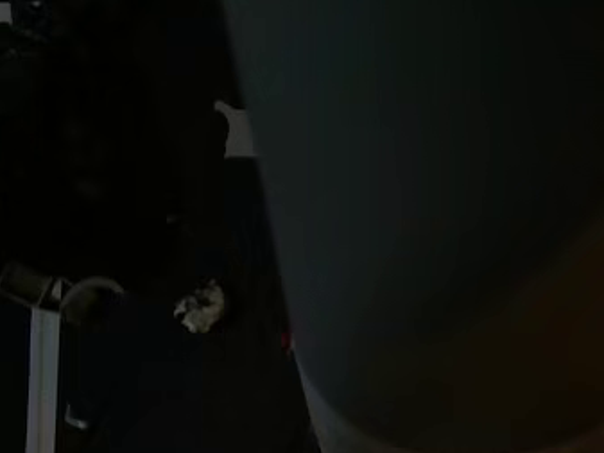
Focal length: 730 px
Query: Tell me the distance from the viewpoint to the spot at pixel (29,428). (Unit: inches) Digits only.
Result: 29
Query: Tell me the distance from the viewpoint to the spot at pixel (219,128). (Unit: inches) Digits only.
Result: 27
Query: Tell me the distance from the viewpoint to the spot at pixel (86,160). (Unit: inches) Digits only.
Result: 28
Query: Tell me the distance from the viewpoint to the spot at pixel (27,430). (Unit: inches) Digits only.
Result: 29
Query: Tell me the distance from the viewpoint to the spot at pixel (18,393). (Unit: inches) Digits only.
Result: 29
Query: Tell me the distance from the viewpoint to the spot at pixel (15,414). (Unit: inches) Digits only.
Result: 29
